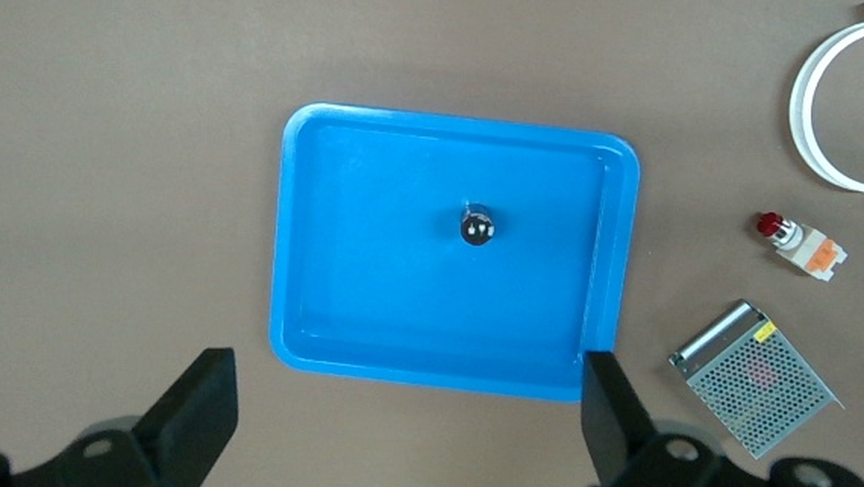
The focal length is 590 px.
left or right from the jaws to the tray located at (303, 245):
Left.
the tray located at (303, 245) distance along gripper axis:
0.417 m.
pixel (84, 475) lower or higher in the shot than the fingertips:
Lower.
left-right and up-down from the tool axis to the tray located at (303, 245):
0.132 m left, 0.058 m down.
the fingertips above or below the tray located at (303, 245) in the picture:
Below.
